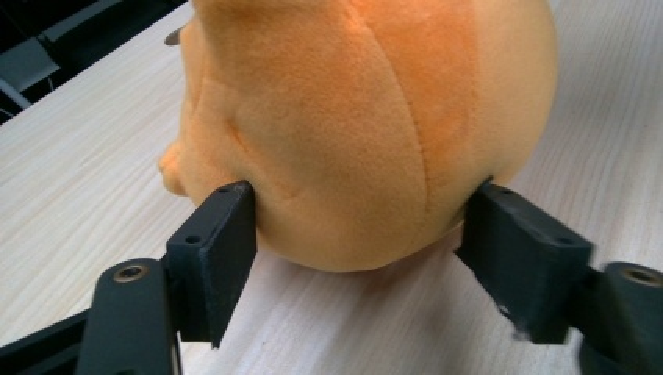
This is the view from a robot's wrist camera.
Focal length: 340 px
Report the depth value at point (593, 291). about 6.3 cm
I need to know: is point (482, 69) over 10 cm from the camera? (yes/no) no
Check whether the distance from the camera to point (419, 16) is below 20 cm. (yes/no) yes
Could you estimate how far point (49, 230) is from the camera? about 20.4 cm
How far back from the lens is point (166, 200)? about 19.5 cm
